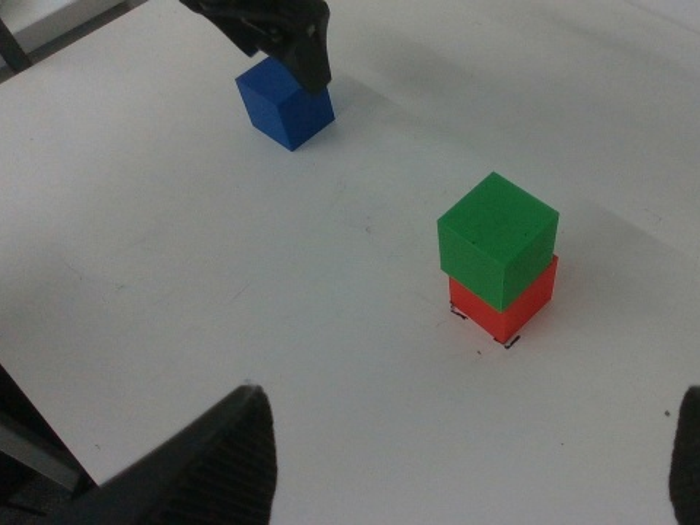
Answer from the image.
Input: Please say whether the drawn square located at (x=498, y=333) lies to the right of the robot's hand. Reply YES or NO.
Output: YES
Input: How far must you still advance to be level with the drawn square located at (x=498, y=333) (centimetres)?
Output: 29.4
